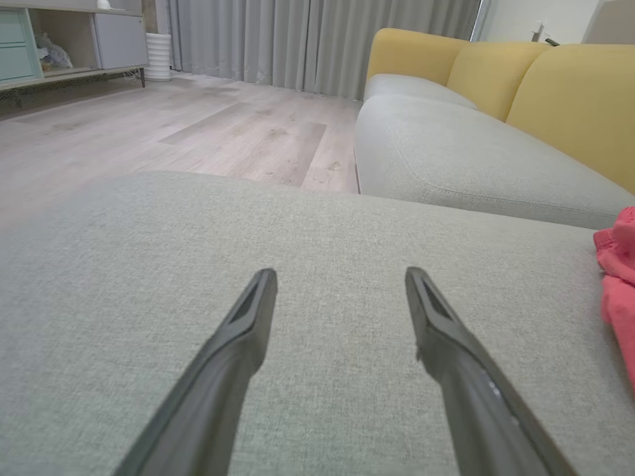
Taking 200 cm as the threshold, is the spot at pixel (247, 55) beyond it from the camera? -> Yes.
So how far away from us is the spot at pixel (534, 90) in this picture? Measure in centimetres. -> 128
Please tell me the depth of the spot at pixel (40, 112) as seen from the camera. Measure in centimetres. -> 176
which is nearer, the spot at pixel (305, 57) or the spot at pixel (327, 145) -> spot at pixel (327, 145)
